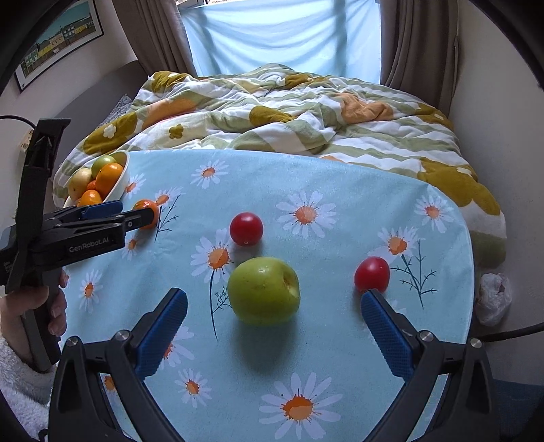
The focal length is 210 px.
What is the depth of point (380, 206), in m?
0.20
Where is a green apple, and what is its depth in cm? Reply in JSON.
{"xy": [264, 291], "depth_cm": 12.8}
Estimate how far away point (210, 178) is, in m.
0.26
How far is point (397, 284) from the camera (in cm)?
16.0
